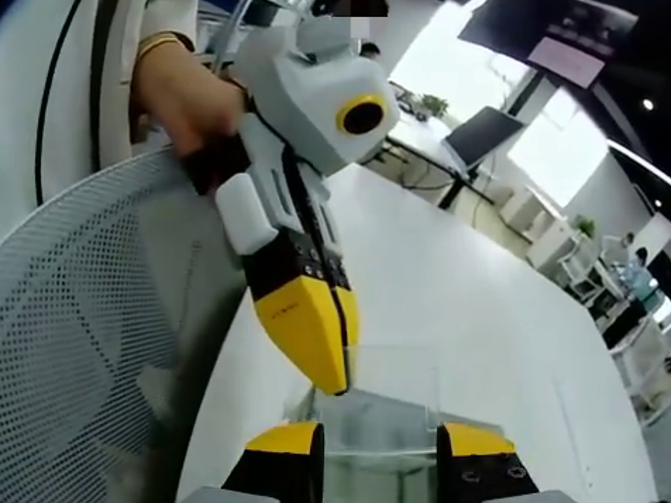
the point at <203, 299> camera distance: 10.3 inches.
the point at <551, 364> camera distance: 18.2 inches.
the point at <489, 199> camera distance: 177.1 inches.
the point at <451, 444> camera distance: 3.0 inches.
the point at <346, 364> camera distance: 4.6 inches.
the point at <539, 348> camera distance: 19.0 inches.
